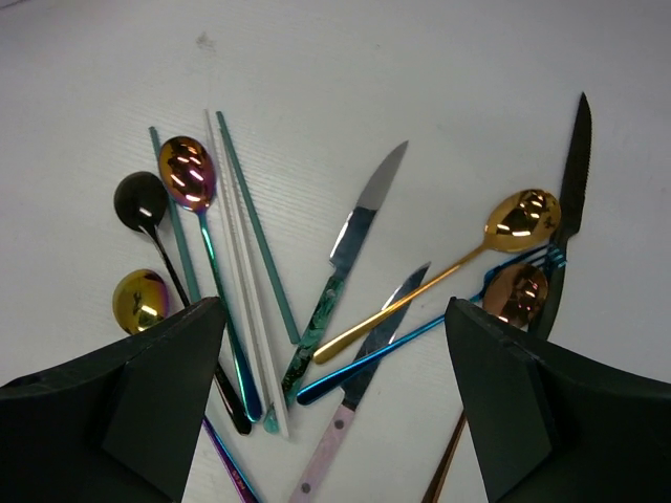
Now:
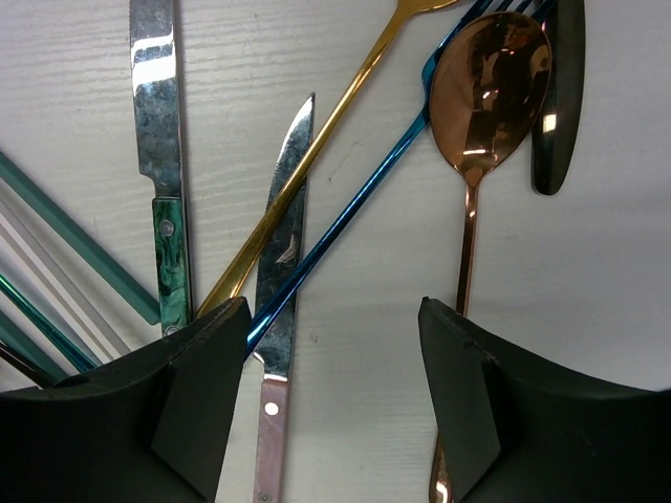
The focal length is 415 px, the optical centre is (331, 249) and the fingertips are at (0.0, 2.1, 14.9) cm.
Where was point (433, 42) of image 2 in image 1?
[495, 263]
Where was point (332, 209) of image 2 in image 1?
[416, 323]
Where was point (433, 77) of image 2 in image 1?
[493, 278]
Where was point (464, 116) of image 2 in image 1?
[503, 300]
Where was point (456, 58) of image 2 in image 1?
[508, 273]
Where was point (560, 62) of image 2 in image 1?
[549, 296]
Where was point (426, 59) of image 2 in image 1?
[489, 269]
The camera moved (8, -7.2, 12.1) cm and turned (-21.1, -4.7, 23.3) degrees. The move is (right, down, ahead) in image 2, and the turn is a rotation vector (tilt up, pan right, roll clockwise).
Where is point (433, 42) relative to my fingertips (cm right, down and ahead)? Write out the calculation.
Same point in image 1: (495, 263)
Lens distortion: small
Corrected for the turn = (495, 263) rotated by (21.1, 4.7, -23.3) degrees = (510, 21)
Shift in x = 510 − 433 = 77 px
Pixels from centre = 510 − 331 = 179 px
Depth = (focal length × move right − pixels from centre × move ahead) / shift = (415 × 8 − 179 × 12.1) / 77 = (3320 − 2165.9) / 77 = 1154.1 / 77 = 15.0 cm
Right of the camera = (x − centre x) × depth / focal length = (433 − 331) × 15.0 / 415 = 3.7 cm
Down from the camera = (y − centre y) × depth / focal length = (42 − 249) × 15.0 / 415 = -7.5 cm
Offset = (right, down, depth) − fingertips = (3.7, -7.5, 15.0) − (0.0, 2.1, 14.9) = (3.7, -9.6, 0.1) cm
Between the fingers? no
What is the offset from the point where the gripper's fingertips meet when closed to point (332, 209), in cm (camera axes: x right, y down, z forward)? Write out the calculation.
Same point in image 1: (416, 323)
Lens distortion: small
Corrected for the turn = (416, 323) rotated by (21.1, 4.7, -23.3) degrees = (445, 124)
Shift in x = 445 − 332 = 113 px
Pixels from centre = 445 − 331 = 114 px
Depth = (focal length × move right − pixels from centre × move ahead) / shift = (415 × 8 − 114 × 12.1) / 113 = (3320 − 1379.4) / 113 = 1940.6 / 113 = 17.2 cm
Right of the camera = (x − centre x) × depth / focal length = (332 − 331) × 17.2 / 415 = 0.0 cm
Down from the camera = (y − centre y) × depth / focal length = (209 − 249) × 17.2 / 415 = -1.7 cm
Offset = (right, down, depth) − fingertips = (0.0, -1.7, 17.2) − (0.0, 2.1, 14.9) = (0.0, -3.8, 2.3) cm
Between the fingers? no
